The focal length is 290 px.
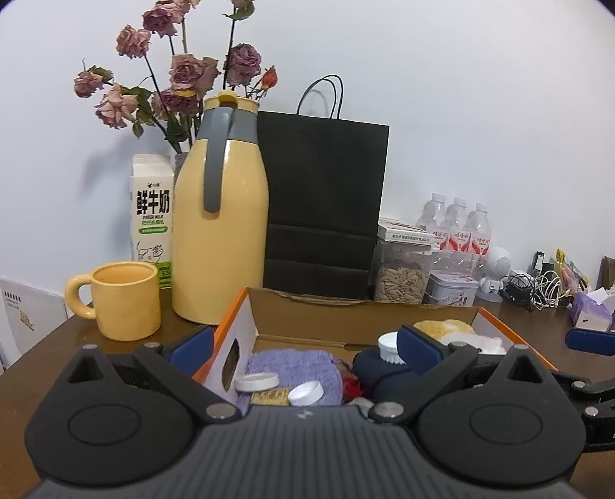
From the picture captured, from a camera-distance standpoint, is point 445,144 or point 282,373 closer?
point 282,373

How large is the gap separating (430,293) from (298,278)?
0.267 metres

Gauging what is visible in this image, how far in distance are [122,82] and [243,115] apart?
1.527 ft

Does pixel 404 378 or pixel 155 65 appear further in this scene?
pixel 155 65

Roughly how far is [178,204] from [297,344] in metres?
0.241

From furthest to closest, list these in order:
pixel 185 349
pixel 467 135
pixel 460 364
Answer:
pixel 467 135 > pixel 185 349 > pixel 460 364

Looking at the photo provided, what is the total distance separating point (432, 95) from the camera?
0.545 m

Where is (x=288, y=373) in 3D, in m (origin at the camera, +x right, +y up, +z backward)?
(-0.017, -0.114, -0.263)

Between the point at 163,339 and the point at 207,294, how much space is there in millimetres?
84

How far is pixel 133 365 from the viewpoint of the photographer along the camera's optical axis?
0.263 feet

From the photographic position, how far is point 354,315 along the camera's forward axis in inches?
13.92

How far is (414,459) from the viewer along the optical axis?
42mm

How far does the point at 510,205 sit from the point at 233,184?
27.41 inches

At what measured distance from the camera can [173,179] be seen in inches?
17.07

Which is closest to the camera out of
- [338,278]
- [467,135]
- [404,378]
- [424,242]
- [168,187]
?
[404,378]

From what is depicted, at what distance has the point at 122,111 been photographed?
13.15 inches

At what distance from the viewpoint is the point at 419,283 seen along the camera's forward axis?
0.512 m

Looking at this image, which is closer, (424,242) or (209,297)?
(209,297)

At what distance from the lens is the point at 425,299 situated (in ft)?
1.809

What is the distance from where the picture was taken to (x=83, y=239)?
0.592 metres

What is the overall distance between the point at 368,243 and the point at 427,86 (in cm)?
41.0

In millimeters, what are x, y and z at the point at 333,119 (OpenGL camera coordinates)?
(48, 240, -462)

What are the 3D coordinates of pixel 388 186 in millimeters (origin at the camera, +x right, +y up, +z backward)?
(181, 155, -599)
